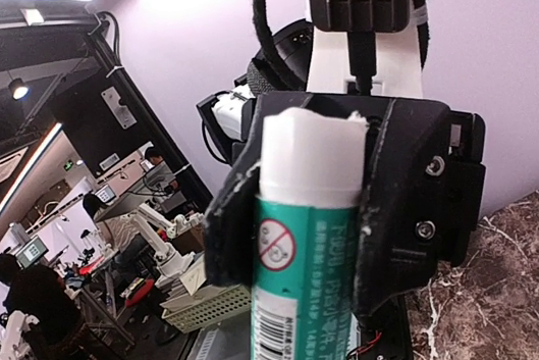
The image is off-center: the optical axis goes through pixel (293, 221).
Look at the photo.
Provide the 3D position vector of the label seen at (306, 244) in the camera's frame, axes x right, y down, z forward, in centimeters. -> (0.2, 0.4, 6.4)
